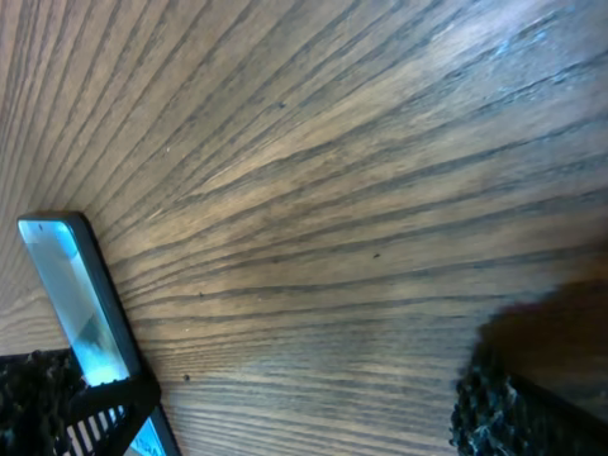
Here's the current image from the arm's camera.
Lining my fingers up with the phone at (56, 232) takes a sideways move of 4 in left.
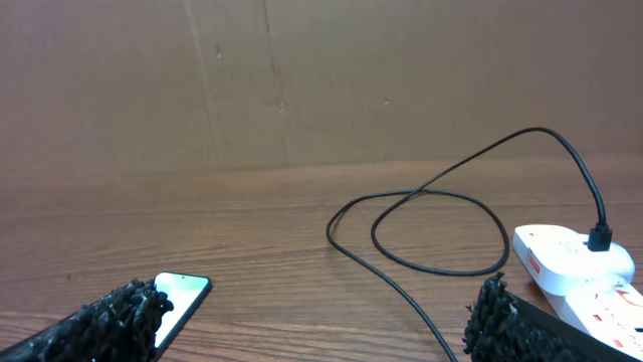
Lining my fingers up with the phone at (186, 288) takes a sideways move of 6 in left.
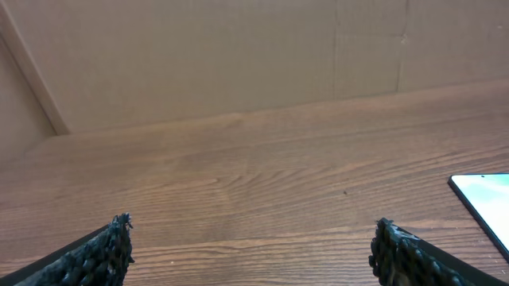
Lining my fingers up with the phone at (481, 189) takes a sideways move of 11 in right.
